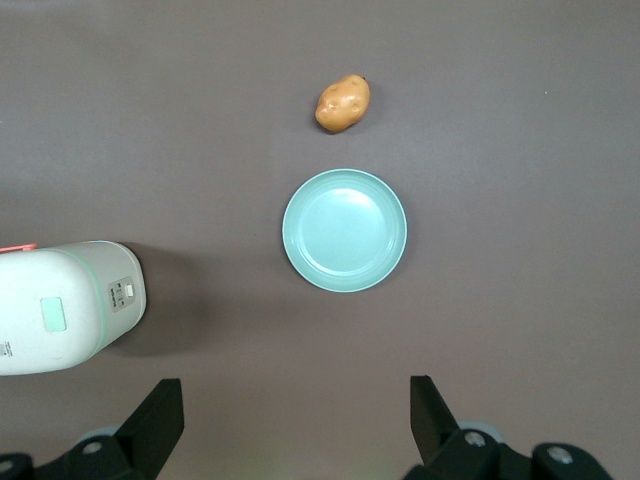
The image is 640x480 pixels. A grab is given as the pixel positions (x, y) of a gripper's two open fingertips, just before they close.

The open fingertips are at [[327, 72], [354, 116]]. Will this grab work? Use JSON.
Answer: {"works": false, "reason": "finger_hits_object"}

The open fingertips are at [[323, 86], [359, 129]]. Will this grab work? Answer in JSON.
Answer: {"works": true}

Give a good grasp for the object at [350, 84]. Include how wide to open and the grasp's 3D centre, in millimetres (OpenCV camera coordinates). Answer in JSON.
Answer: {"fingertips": [[330, 81], [356, 130]], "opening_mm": 85, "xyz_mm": [29, -209, 596]}

